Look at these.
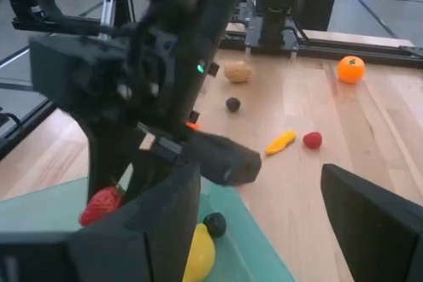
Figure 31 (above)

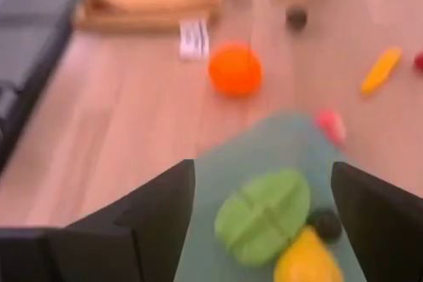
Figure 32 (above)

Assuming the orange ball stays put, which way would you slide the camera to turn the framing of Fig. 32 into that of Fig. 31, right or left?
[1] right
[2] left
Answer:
2
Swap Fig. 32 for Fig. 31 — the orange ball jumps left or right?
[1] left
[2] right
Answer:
2
